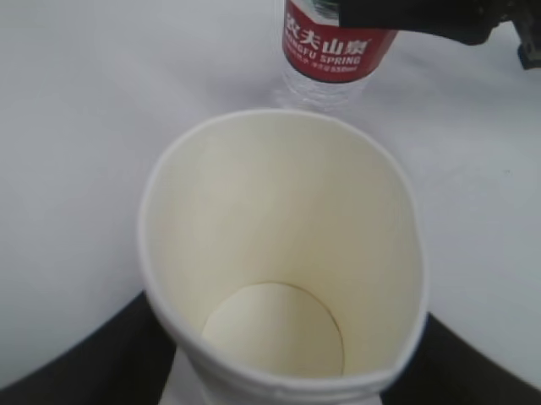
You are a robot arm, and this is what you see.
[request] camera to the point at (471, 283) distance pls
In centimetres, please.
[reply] 22.5 cm
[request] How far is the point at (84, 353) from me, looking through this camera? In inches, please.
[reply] 3.1 in
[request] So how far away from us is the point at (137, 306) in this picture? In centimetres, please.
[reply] 9.9 cm
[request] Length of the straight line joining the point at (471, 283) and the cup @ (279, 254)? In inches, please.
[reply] 4.9 in
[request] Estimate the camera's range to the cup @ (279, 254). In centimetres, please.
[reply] 16.3 cm
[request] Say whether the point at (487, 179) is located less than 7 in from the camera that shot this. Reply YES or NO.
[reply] NO
